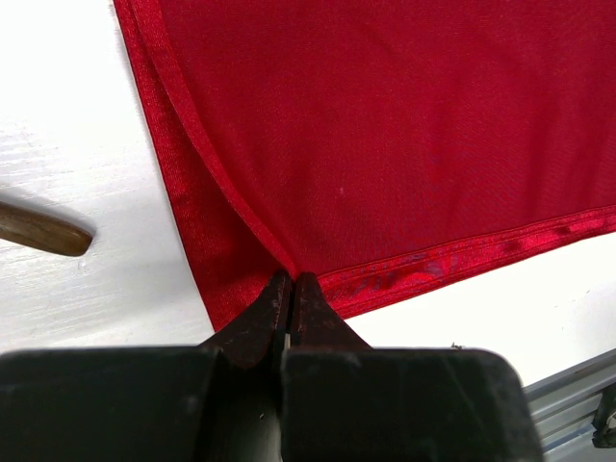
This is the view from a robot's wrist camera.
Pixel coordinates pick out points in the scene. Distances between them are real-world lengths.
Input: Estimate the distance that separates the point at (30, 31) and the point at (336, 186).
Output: about 112 millimetres
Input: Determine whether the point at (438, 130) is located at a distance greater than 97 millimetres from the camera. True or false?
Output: true
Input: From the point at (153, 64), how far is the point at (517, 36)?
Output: about 156 millimetres
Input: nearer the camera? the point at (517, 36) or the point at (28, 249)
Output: the point at (28, 249)
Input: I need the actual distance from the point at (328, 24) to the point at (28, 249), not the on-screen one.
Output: about 134 millimetres
